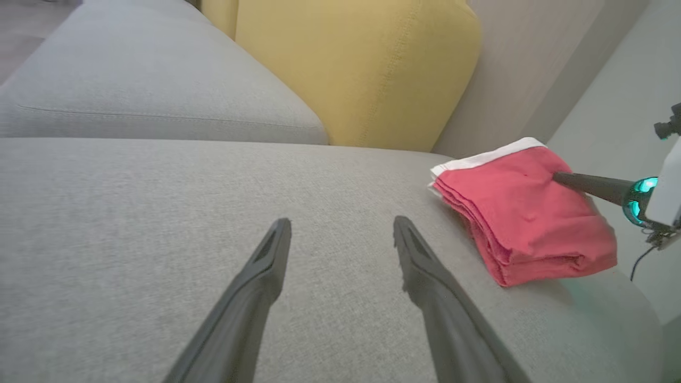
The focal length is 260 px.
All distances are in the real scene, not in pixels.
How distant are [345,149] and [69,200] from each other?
13.16 inches

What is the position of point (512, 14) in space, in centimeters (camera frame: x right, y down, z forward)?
(41.7, -45.9, 60.4)

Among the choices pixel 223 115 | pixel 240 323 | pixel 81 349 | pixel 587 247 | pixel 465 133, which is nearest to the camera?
pixel 240 323

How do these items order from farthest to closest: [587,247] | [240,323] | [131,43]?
[131,43] > [587,247] > [240,323]

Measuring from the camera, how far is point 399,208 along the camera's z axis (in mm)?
299

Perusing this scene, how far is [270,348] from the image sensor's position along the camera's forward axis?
13.9cm

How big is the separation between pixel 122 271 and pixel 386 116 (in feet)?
1.833

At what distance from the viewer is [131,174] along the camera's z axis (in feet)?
0.710

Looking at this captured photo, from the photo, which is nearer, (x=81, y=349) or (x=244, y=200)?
(x=81, y=349)

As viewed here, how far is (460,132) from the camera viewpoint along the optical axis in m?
0.734

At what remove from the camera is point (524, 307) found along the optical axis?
0.240m

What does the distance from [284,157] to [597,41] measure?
2.430 ft

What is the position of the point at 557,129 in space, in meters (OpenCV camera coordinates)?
(0.647, -0.221, 0.753)

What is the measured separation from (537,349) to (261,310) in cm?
24.5

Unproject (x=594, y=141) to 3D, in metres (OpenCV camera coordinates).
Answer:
(0.704, -0.173, 0.690)

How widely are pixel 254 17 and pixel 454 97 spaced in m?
0.899

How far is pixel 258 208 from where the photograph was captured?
0.224 meters

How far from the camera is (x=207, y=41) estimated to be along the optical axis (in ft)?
2.638

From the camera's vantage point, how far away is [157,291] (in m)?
0.143

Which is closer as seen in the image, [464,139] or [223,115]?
[223,115]

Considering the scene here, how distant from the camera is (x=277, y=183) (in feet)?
0.869

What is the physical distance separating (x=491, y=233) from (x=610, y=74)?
0.775 m

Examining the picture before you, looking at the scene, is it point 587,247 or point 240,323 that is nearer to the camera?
point 240,323
